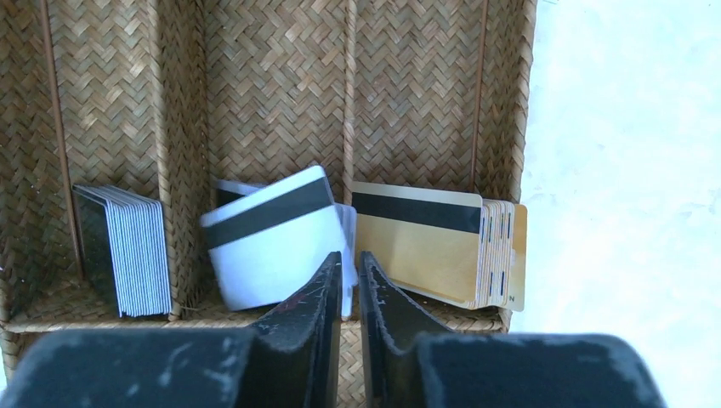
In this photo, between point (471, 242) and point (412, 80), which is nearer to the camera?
point (471, 242)

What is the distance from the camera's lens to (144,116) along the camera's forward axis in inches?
8.46

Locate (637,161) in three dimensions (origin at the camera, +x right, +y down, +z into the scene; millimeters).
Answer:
(186, -31, 245)

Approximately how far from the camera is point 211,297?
0.601ft

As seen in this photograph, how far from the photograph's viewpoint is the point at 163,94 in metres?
0.152

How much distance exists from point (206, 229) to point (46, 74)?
132 millimetres

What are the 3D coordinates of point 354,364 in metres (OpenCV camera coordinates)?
(-0.004, 0.106, 0.248)

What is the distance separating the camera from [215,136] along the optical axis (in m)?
0.204

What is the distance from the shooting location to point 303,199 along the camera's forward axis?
0.160 meters

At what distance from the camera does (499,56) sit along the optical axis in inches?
8.17

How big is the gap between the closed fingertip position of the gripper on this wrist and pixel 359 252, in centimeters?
3.9

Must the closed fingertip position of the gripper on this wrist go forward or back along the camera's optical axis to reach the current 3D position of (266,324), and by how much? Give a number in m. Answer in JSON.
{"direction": "back", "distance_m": 0.071}

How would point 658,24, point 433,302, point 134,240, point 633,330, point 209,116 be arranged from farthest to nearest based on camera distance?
point 633,330 → point 658,24 → point 209,116 → point 433,302 → point 134,240

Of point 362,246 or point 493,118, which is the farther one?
point 493,118

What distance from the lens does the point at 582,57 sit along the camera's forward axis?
0.231 metres

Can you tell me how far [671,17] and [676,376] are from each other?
0.257 meters

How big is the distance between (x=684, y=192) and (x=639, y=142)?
0.051 m

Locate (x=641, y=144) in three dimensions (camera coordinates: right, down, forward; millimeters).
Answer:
(188, -42, 243)

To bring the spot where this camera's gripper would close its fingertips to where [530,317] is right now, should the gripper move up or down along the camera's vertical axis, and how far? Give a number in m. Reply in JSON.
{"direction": "down", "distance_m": 0.058}

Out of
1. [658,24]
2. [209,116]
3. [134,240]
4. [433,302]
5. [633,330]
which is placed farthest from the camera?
[633,330]

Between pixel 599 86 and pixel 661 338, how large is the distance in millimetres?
193

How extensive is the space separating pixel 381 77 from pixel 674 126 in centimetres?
20.0

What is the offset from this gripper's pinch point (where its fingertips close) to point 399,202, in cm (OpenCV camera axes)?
(2.3, -2.2, 3.2)

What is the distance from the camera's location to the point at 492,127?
21.5 centimetres

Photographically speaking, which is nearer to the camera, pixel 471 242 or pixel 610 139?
pixel 471 242

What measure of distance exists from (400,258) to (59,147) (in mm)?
202

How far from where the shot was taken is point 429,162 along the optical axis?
230 millimetres
